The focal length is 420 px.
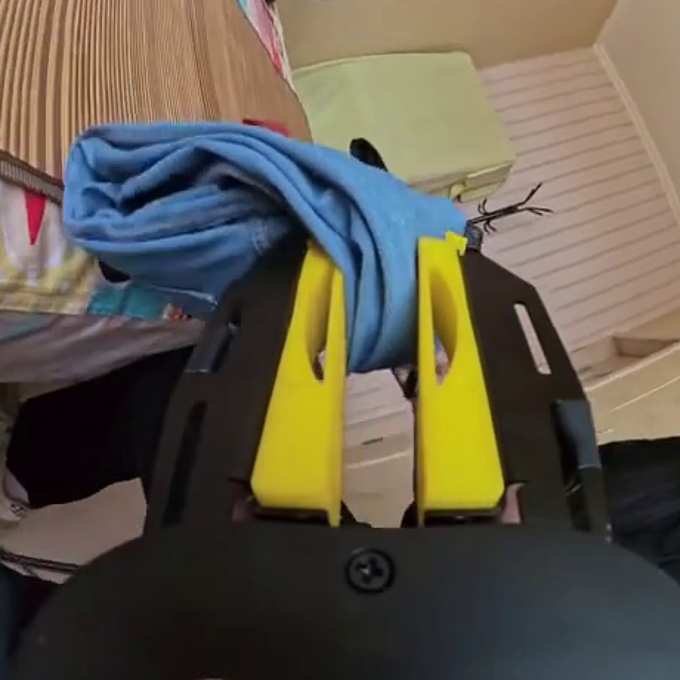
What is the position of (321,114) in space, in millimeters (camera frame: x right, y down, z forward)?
(-120, -1167, 1971)

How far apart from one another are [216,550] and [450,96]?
237.0cm

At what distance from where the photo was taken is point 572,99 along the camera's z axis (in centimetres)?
216.4

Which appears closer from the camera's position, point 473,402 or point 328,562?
point 328,562

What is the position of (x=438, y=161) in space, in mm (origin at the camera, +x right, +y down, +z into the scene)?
(501, -908, 1964)

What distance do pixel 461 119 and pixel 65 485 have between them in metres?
2.230

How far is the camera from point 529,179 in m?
2.261

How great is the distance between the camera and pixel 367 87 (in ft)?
6.359

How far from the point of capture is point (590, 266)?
2272mm

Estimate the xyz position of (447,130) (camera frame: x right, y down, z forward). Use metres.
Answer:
(0.555, -1.086, 1.944)

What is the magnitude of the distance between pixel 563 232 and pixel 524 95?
3.124ft

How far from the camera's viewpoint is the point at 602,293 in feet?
7.469

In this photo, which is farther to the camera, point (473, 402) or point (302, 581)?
point (473, 402)

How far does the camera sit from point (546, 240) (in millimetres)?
2288

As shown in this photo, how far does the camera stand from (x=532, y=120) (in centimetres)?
221.3

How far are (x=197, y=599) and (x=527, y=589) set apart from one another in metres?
0.044

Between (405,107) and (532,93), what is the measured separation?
3.333ft

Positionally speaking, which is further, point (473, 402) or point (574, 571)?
point (473, 402)

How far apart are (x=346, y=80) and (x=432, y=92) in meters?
0.477

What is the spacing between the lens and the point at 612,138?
2.165 m

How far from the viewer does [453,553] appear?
0.054m
